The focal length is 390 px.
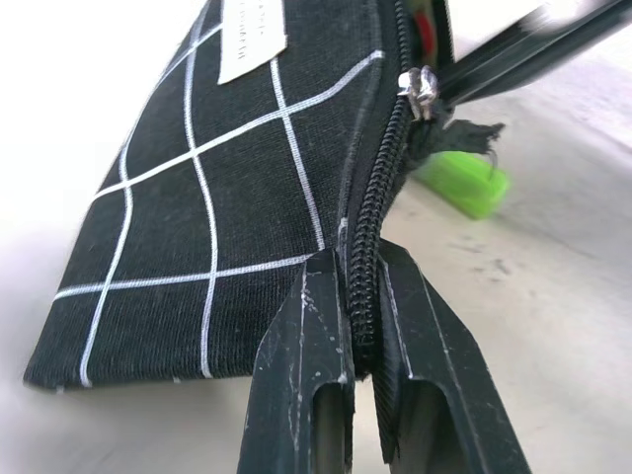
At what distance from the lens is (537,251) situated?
180mm

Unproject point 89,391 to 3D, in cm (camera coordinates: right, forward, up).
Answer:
(-8.0, 13.5, -5.4)

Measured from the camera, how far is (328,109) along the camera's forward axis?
113 mm

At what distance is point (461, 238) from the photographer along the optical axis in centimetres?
18.2

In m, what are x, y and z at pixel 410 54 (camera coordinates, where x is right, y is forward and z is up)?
(0.024, 0.100, 0.048)

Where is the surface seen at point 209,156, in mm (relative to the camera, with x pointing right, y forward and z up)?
(-38, 140, 30)

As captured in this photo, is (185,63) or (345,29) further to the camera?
(185,63)

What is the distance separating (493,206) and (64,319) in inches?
7.49

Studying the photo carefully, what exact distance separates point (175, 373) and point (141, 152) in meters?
0.097

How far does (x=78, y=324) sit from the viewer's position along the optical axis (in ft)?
0.449

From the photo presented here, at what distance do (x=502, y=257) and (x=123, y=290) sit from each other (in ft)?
0.521

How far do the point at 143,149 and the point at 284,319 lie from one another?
0.129 meters

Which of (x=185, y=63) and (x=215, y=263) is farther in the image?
(x=185, y=63)

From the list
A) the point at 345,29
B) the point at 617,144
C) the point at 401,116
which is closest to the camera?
the point at 401,116

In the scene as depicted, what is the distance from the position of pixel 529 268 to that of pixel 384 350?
13.8 cm

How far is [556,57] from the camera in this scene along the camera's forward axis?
0.098m

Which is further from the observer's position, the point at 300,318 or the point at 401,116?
the point at 401,116

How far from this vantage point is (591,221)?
195 mm

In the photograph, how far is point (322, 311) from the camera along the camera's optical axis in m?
0.066

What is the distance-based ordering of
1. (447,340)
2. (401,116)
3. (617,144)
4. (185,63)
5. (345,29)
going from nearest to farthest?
(447,340)
(401,116)
(345,29)
(185,63)
(617,144)

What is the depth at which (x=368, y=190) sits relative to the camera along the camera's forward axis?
0.257ft

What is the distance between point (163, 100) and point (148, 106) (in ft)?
0.043

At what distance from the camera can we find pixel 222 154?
136mm
